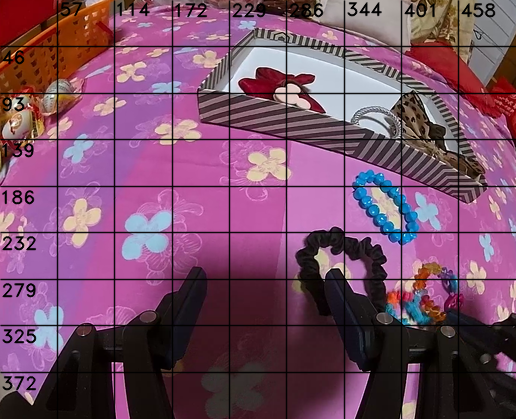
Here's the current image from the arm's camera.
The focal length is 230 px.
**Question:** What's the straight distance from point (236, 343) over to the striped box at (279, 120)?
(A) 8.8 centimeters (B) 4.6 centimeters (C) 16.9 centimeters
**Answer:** C

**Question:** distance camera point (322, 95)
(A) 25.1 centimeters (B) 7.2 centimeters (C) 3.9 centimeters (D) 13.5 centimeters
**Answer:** A

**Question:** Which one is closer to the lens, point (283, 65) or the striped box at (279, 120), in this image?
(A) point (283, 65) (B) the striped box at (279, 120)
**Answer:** B

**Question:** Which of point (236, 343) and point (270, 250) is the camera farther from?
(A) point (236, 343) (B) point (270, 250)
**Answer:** B

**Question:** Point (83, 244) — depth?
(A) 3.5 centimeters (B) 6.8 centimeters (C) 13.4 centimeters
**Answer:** C

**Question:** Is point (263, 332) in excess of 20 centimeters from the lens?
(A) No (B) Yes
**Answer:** A

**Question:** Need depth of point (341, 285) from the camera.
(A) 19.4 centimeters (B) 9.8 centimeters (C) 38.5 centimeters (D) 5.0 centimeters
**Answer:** B

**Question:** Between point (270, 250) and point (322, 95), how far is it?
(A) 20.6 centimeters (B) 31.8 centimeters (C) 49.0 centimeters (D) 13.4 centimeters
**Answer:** A

